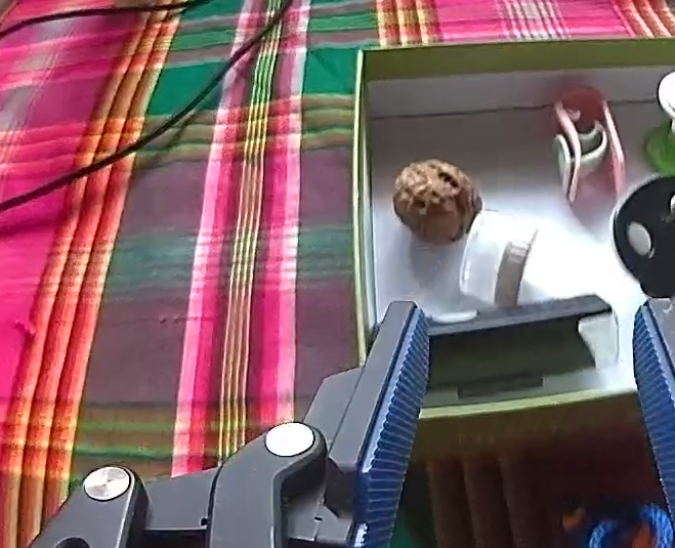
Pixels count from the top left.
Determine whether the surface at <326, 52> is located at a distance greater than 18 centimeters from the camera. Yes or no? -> yes
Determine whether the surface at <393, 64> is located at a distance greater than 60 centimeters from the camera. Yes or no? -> no
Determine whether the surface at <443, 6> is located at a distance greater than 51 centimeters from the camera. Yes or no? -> no
